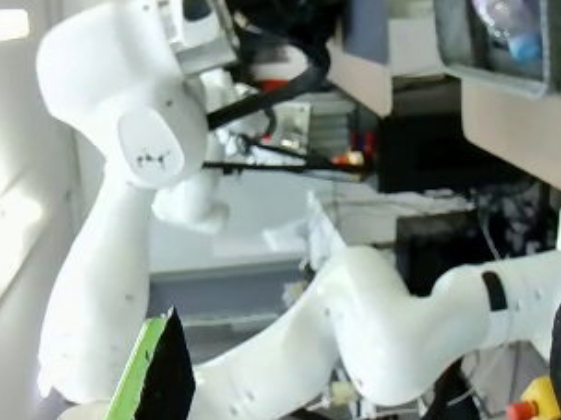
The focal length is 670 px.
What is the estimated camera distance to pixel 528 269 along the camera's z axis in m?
0.85

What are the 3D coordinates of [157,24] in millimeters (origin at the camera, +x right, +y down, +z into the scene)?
(-102, -150, 538)

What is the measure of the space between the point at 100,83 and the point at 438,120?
1.50 meters

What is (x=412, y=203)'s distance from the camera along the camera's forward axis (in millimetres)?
3107

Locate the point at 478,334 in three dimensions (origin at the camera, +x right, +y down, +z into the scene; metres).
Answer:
(0.246, 0.159, 0.821)

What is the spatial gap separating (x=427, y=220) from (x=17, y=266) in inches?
92.87

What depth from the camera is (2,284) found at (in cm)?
353.0

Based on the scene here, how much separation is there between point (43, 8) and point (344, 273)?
443.1cm

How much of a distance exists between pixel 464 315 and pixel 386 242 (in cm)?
234.2

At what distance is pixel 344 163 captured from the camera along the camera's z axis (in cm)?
200.5

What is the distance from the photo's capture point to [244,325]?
4.87 m

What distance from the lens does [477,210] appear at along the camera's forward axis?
9.648 ft

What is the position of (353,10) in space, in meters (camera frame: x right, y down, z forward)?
(0.222, -0.612, 2.019)

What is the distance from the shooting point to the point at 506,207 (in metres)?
2.80

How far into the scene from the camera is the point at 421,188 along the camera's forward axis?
1987mm

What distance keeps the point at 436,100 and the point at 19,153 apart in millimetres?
2901

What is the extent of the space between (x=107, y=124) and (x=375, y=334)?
39.5 centimetres

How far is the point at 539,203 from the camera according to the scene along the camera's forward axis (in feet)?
8.13
